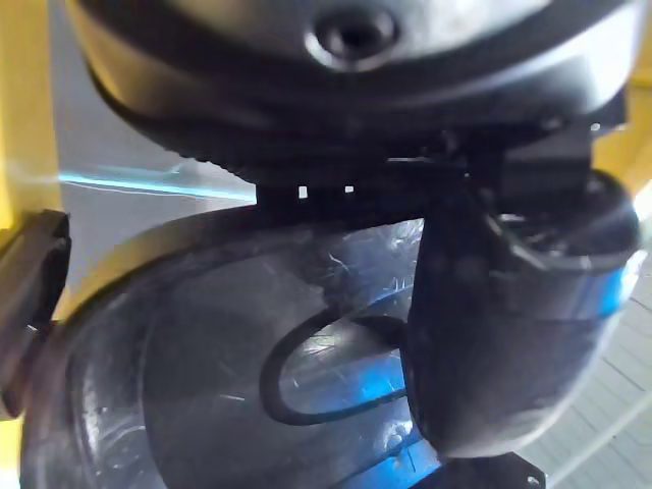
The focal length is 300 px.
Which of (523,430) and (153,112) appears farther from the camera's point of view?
(523,430)

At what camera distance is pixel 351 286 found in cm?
9.1

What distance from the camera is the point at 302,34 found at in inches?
1.44

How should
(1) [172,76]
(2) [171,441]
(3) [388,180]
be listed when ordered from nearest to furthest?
(1) [172,76], (3) [388,180], (2) [171,441]

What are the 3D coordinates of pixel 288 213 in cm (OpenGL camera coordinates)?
(-1.3, 1.2, -7.7)

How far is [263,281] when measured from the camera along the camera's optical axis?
0.082m

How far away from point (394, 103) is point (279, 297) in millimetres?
60

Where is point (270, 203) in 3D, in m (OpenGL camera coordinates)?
(-0.018, 0.015, -0.078)

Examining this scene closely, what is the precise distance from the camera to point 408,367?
0.085 m

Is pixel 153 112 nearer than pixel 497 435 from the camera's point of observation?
Yes

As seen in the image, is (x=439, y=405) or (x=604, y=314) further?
(x=439, y=405)

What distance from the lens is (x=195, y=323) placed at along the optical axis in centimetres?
8.0

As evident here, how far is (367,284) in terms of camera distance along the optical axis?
3.63 inches

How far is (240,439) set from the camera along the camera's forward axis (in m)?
0.096

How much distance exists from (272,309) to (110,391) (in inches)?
1.69

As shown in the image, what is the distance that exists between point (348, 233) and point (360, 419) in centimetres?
7.6

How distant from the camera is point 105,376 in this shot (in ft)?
0.238

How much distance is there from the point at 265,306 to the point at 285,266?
1.3cm

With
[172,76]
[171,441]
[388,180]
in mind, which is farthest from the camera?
[171,441]

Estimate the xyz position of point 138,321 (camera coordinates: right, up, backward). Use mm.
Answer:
(-49, -14, -74)

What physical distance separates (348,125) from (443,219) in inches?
1.10

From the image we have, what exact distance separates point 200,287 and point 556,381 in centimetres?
8.2

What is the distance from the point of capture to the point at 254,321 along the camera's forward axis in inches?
3.38
